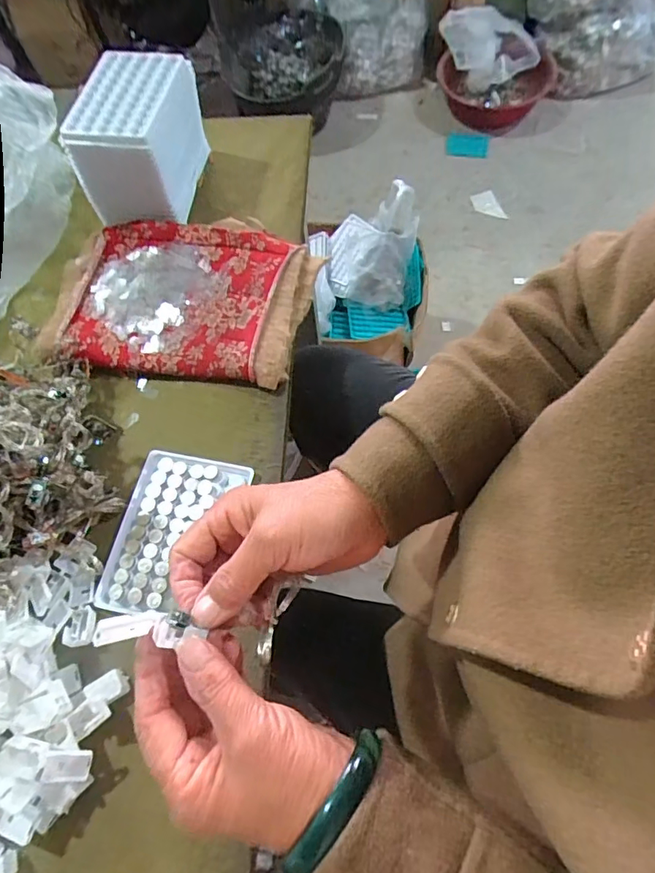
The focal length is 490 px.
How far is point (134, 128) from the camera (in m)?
0.45
